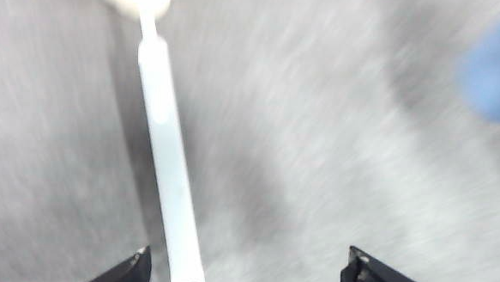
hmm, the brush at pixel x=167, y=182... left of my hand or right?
left
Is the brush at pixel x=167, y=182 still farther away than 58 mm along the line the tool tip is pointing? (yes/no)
Yes
